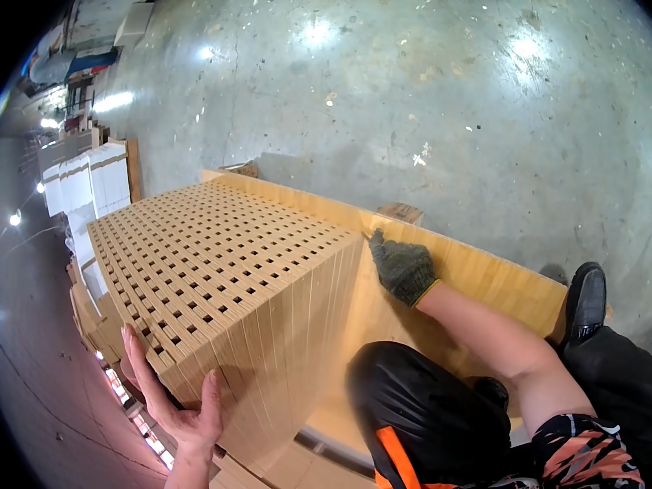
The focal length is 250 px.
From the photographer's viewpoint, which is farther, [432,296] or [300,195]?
[300,195]

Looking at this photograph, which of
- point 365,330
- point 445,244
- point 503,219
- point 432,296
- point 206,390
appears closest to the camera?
point 206,390

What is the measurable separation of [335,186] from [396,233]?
26.1 cm

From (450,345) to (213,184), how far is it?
729 mm

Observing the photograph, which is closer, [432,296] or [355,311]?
[432,296]

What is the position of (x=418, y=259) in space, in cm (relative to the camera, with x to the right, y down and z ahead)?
(14.6, 2.4, 37.7)

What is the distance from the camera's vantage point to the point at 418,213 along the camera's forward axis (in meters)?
0.504

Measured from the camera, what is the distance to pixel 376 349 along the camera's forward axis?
323 mm

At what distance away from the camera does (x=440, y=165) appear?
47.4 centimetres

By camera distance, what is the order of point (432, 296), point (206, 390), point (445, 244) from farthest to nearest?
1. point (445, 244)
2. point (432, 296)
3. point (206, 390)

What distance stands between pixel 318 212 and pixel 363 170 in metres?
0.161

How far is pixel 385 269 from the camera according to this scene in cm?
38.0

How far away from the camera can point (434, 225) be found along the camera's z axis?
1.754ft

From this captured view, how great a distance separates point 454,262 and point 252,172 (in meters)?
0.635

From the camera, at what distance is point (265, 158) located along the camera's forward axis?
73.2 centimetres

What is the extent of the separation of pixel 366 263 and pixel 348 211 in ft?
0.367

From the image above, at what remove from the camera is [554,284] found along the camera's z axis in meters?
0.297

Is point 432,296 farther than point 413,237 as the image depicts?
No

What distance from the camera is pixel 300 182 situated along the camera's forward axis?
0.694 meters

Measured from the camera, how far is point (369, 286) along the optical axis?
1.685ft

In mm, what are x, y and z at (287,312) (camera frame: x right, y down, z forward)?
(-52, 89, 321)

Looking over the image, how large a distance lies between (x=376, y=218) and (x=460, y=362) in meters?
0.367

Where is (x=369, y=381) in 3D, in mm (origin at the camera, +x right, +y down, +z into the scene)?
(55, 182, 293)
